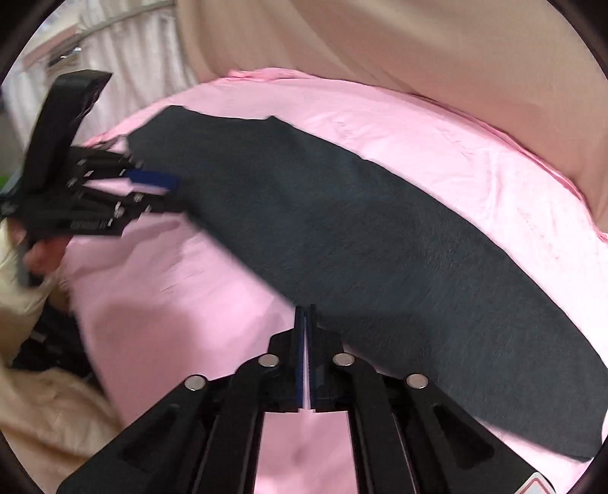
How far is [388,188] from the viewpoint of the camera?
0.214 m

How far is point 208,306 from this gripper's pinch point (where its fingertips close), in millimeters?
67

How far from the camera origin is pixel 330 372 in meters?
0.075

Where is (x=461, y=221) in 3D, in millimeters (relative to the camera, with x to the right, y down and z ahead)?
(152, -32, 188)

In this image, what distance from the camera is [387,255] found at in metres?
0.165

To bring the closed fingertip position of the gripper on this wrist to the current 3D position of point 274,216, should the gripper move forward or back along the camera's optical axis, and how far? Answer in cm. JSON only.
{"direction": "forward", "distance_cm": 6.1}

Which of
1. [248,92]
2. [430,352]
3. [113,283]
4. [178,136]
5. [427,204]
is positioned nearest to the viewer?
[430,352]

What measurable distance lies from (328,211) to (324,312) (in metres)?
0.088

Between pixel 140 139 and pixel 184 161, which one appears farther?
pixel 140 139

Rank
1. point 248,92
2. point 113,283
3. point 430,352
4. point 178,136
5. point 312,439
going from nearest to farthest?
1. point 312,439
2. point 430,352
3. point 113,283
4. point 178,136
5. point 248,92

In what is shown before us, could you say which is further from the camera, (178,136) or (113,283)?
(178,136)

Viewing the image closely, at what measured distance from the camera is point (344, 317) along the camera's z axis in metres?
0.139

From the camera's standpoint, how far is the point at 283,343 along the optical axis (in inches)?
3.55

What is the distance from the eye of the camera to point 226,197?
0.684 feet

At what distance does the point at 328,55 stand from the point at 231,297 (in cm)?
58.6

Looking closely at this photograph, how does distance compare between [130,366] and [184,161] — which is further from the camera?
[184,161]

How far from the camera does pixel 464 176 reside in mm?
245

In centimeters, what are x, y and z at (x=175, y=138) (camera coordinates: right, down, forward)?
(-20.5, -18.8, 30.2)

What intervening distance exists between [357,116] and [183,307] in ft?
1.311

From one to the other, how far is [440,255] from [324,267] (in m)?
0.097

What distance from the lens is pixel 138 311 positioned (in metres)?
0.142

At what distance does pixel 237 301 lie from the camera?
14.9cm

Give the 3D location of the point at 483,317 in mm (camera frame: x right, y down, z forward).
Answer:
(133, 46, 131)

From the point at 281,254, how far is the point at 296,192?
0.070 m

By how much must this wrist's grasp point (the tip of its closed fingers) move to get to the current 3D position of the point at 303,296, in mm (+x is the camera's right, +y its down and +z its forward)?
(-1, -10, 19)

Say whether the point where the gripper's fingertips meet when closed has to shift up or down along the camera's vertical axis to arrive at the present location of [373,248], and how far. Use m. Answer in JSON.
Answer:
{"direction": "up", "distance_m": 0.041}

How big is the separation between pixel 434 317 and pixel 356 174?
6.20 inches
